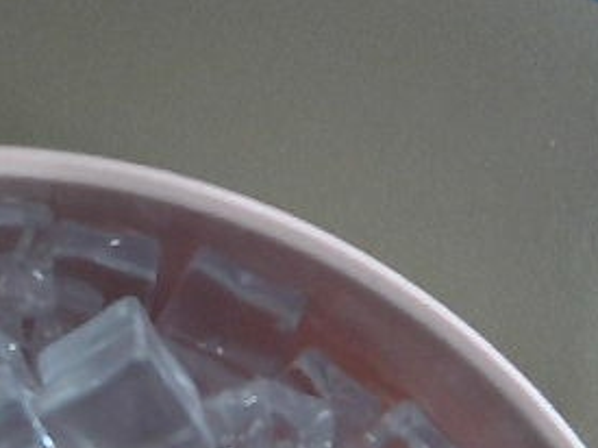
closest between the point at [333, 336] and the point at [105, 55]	point at [333, 336]
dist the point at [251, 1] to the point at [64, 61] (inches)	1.7
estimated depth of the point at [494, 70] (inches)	8.8
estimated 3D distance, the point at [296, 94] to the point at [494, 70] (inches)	1.7
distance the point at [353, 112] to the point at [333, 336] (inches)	2.3
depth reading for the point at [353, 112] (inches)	8.8
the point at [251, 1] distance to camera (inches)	8.5
